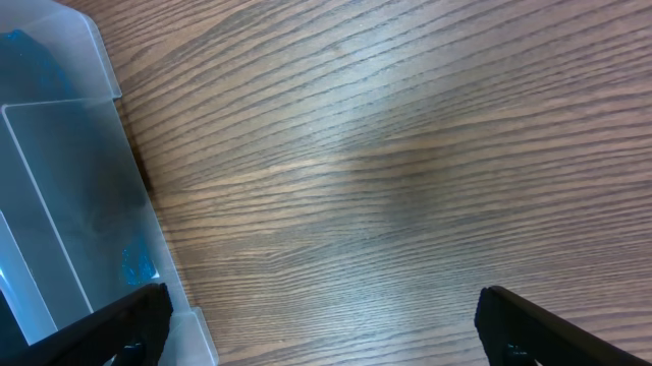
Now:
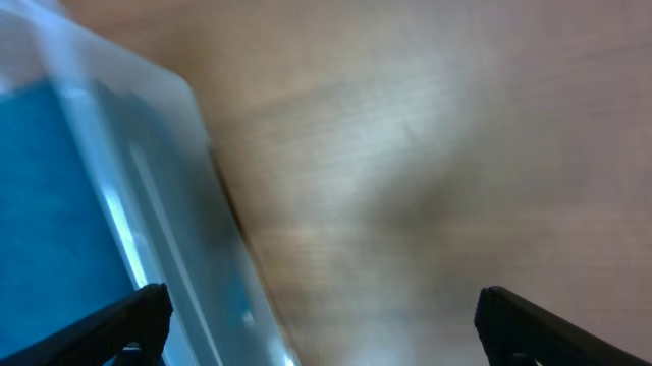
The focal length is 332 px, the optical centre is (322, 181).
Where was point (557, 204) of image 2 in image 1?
[501, 107]
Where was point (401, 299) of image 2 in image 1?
[357, 230]
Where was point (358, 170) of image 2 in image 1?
[292, 102]
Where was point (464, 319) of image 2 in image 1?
[421, 240]
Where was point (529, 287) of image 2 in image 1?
[481, 198]
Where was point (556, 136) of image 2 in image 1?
[494, 32]
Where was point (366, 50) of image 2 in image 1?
out of view
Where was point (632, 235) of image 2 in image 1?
[576, 128]
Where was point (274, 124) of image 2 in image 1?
[196, 65]
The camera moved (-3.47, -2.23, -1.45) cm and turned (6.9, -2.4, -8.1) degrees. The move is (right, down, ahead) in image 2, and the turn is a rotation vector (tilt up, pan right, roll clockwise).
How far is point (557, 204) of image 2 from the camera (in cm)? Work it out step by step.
Match in image 1: (501, 107)
Lens distortion: small
Corrected for the turn = (501, 107) rotated by (-6.9, 2.4, 8.1) degrees = (522, 174)
Disparity in x = 522 - 557 = -35 px
Pixels from centre = 522 - 322 = 200 px
Depth = (focal length * move right - pixels from centre * move ahead) / disparity = (332 * (-3.47) - 200 * (-1.45)) / (-35) = (-1152.04 - (-290)) / (-35) = -862.04 / (-35) = 24.6 cm
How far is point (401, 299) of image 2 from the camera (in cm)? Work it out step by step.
Match in image 1: (357, 230)
Lens distortion: small
Corrected for the turn = (357, 230) rotated by (-6.9, 2.4, 8.1) degrees = (362, 278)
Disparity in x = 362 - 401 = -39 px
Pixels from centre = 362 - 322 = 40 px
Depth = (focal length * move right - pixels from centre * move ahead) / disparity = (332 * (-3.47) - 40 * (-1.45)) / (-39) = (-1152.04 - (-58)) / (-39) = -1094.04 / (-39) = 28.1 cm
